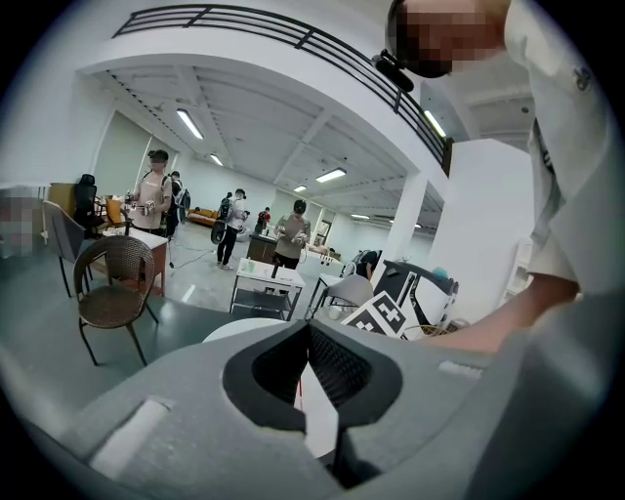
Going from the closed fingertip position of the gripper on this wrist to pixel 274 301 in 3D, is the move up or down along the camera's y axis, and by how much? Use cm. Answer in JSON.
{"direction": "down", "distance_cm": 58.9}

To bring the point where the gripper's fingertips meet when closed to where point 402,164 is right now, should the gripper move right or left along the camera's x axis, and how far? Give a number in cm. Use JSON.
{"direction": "right", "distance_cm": 131.6}

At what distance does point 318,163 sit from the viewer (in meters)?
3.290

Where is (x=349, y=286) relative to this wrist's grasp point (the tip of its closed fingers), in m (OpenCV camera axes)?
(0.374, 0.326, 1.291)

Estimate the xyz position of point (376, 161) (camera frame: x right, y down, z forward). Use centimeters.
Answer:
(123.8, -162.6, 239.4)

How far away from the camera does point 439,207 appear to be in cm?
243.9

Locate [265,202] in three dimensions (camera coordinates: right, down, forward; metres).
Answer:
(-1.693, -1.715, 5.269)

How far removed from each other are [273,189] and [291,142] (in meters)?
2.766

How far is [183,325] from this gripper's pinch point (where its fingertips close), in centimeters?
155.0

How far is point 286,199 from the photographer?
499.3 centimetres

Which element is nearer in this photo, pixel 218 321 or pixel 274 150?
pixel 218 321

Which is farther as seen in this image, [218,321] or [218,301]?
[218,301]

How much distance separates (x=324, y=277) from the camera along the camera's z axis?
6.656 feet

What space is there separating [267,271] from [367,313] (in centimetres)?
138.3

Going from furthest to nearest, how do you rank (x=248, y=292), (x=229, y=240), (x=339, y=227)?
(x=339, y=227) > (x=229, y=240) > (x=248, y=292)

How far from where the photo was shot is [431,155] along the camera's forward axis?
1.725 meters

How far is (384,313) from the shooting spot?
0.185 meters

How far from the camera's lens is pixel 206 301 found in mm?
1738

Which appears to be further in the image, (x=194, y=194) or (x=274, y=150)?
(x=194, y=194)

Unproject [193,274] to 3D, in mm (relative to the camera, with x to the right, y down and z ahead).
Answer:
(-2039, 469, 2173)

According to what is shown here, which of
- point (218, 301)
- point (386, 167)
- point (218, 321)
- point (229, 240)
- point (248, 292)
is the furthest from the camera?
point (229, 240)

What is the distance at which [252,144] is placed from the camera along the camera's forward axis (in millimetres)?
3123

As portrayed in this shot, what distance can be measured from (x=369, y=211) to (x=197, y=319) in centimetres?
492.7

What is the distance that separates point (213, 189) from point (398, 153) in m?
5.664

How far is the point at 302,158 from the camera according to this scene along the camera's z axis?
329.1 cm

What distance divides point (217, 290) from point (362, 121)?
3.022 metres

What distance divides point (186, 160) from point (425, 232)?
8.808m
